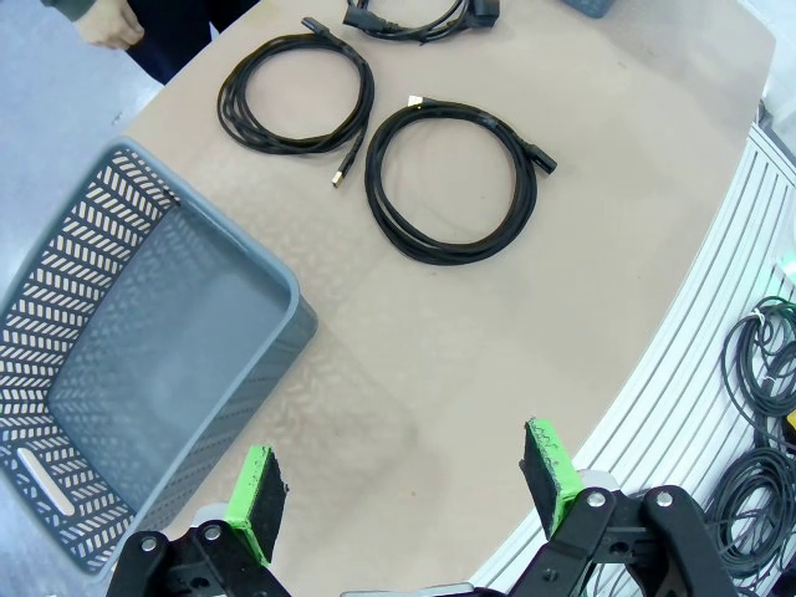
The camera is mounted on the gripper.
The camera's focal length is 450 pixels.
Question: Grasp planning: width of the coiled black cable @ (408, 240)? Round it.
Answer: 17 centimetres

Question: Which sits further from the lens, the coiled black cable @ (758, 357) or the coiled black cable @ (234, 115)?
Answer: the coiled black cable @ (758, 357)

